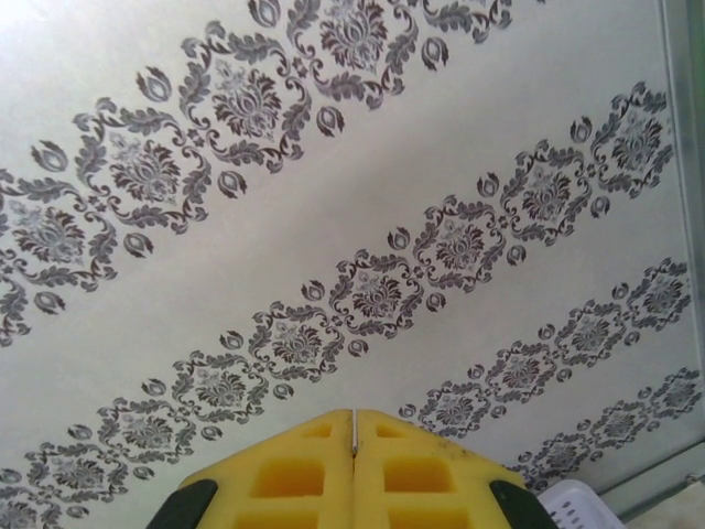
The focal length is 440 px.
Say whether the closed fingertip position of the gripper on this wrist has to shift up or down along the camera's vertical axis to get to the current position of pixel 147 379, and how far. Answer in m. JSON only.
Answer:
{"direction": "down", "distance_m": 0.033}

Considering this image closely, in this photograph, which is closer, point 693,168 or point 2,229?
point 2,229

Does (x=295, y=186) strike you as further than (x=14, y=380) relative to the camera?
No

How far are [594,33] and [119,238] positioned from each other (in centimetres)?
26.5

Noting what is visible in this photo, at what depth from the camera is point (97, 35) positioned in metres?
0.181

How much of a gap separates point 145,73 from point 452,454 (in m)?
0.199

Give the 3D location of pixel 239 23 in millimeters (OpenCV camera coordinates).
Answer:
(-50, -108, 188)

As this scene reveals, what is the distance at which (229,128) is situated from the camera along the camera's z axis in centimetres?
20.8

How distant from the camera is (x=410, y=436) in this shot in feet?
0.254

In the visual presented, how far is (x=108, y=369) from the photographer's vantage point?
10.18 inches

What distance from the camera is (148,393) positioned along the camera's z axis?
273 millimetres

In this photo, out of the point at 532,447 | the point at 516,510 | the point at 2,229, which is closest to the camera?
the point at 516,510

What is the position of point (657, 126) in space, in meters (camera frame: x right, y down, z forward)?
(0.179, -0.084, 0.252)

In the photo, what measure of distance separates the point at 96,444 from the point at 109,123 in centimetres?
21.1

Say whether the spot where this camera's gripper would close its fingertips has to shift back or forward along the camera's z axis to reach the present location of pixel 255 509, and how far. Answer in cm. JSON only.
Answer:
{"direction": "back", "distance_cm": 3.4}

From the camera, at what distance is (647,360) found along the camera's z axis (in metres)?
0.357

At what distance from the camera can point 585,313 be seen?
0.317 m

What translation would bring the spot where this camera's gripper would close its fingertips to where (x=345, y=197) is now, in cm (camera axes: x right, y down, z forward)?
(-0.5, -7.4, 14.3)

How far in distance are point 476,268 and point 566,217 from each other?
0.212ft

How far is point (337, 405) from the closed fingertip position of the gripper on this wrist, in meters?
0.226

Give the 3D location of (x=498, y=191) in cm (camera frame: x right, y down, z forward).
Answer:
(8.5, -4.6, 25.3)

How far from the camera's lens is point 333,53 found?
201 millimetres

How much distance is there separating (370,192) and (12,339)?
0.703 feet

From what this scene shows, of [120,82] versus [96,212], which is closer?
[120,82]

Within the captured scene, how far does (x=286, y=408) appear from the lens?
302 mm

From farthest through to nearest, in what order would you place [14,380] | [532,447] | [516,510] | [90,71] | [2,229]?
[532,447], [14,380], [2,229], [90,71], [516,510]

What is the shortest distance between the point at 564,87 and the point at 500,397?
0.751 ft
